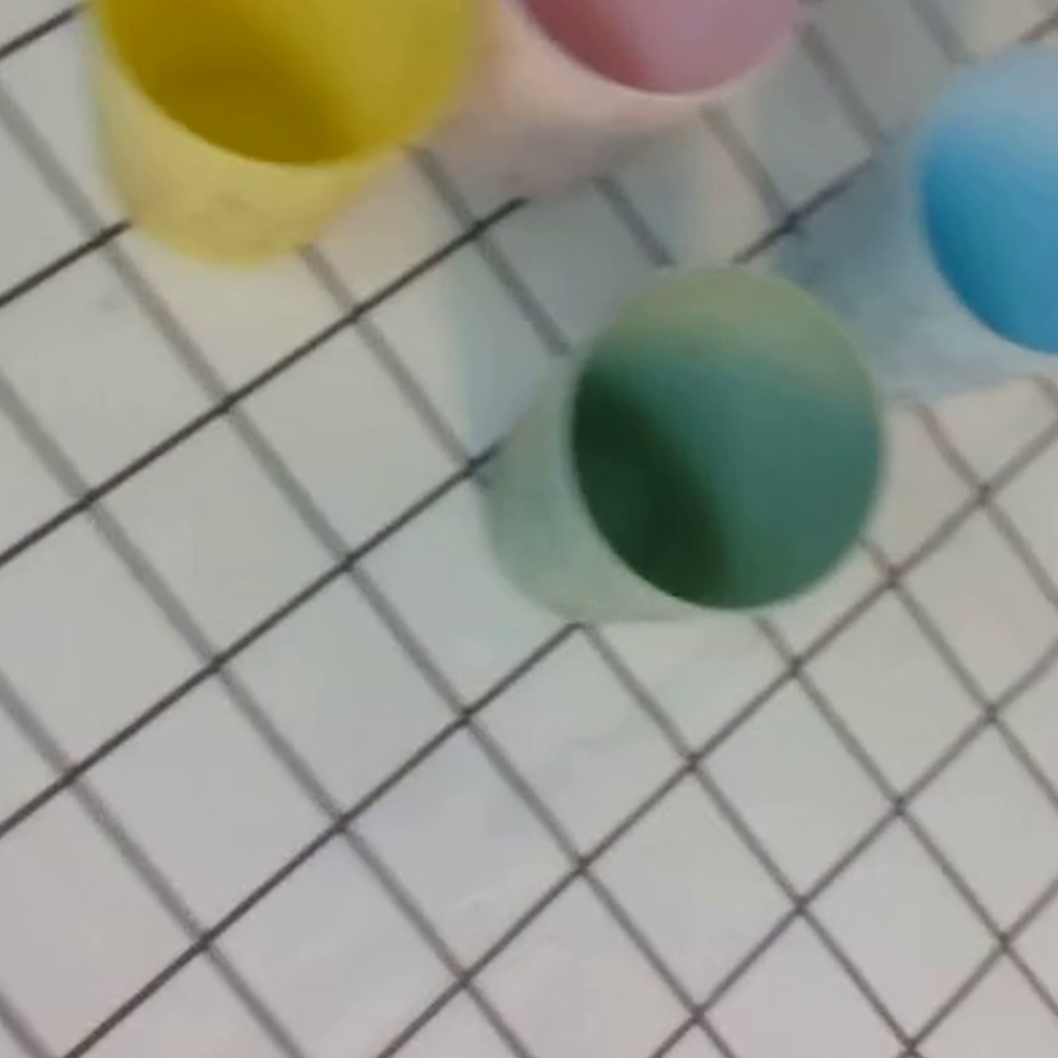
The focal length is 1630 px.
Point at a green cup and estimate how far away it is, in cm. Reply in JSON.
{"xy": [697, 470], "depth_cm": 41.4}
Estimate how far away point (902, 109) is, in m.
0.47
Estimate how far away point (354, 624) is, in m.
0.40
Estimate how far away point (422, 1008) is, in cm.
38.8
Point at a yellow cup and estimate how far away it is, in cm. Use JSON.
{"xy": [284, 25], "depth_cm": 37.7}
